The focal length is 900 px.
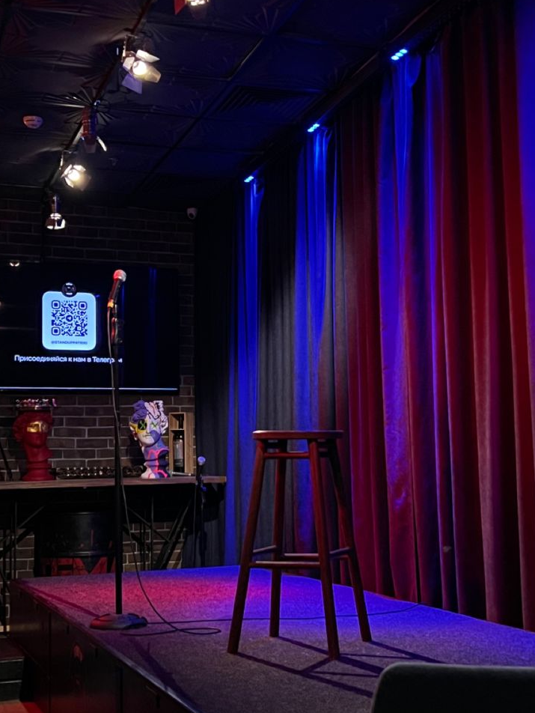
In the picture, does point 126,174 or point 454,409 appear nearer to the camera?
point 454,409

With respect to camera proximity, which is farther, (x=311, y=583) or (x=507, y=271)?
(x=311, y=583)

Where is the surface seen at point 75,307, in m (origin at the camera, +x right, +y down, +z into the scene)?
(-1.29, -0.33, 6.02)

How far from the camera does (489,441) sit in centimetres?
326

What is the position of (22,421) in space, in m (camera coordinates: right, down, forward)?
(-1.52, 0.40, 5.59)

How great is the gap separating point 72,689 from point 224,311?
312 centimetres

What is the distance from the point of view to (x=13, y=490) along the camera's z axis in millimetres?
5441

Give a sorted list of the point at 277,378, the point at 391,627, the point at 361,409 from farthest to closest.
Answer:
1. the point at 277,378
2. the point at 361,409
3. the point at 391,627

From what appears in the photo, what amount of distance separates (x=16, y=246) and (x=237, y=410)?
186 cm

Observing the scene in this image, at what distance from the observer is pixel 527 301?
309 centimetres

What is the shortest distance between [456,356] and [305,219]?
1.69m

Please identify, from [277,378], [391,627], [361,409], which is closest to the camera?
[391,627]

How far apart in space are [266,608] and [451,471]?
905 mm

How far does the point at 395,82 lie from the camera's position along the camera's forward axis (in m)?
4.06

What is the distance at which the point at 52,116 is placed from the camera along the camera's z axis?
15.3ft

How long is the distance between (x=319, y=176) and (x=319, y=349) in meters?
0.95

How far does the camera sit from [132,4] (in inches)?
138

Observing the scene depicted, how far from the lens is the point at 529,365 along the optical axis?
3.11 m

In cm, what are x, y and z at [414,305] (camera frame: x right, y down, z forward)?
(62, -21, 381)

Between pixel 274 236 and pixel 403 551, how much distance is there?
7.09 feet

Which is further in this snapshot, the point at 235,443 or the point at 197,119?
the point at 235,443

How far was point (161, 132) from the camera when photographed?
4904mm

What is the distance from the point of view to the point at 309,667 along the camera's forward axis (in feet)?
8.32
